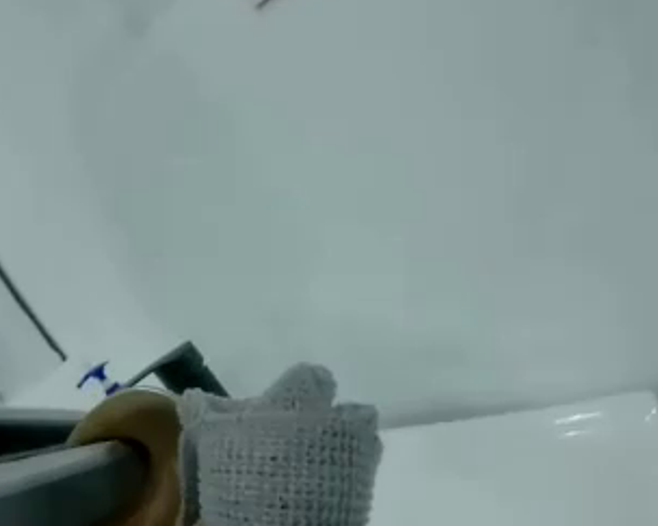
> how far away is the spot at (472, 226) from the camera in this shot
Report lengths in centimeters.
23.2 cm.
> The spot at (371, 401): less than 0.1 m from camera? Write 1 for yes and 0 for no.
0
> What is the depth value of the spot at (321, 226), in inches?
10.7 in.
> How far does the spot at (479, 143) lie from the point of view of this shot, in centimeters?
21.5 cm.
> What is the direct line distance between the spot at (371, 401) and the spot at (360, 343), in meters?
0.070 m.
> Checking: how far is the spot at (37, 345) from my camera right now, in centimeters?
49.3 cm.
